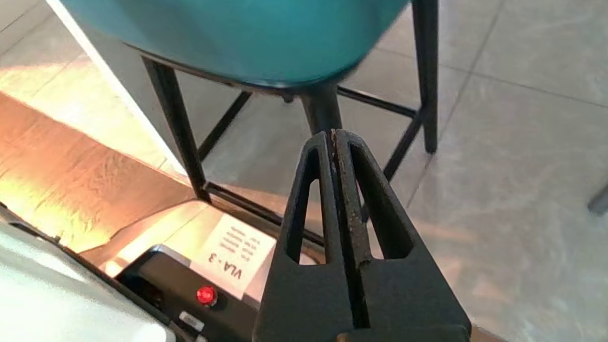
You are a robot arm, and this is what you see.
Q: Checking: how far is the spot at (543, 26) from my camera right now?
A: 109.2 centimetres
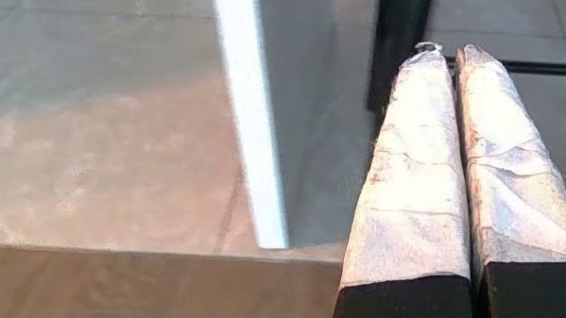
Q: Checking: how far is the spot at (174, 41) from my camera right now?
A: 130.7 centimetres
